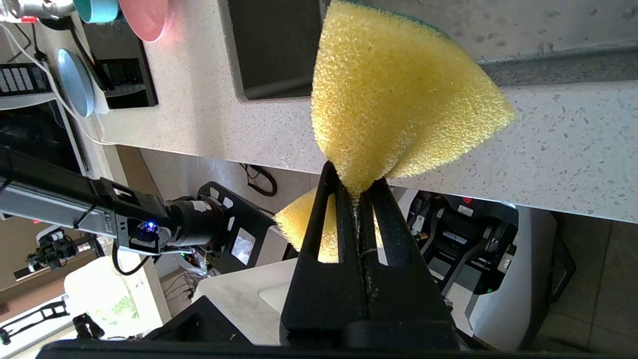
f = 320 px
The point at (433, 202) from the point at (519, 324), distance, in cm? ~43.7 cm
I want to know how far the point at (166, 40) is from the camera. Measure in cm. ~59.5 cm
Give me the range from the camera to the point at (564, 196). Measure in cm. ~25.7 cm
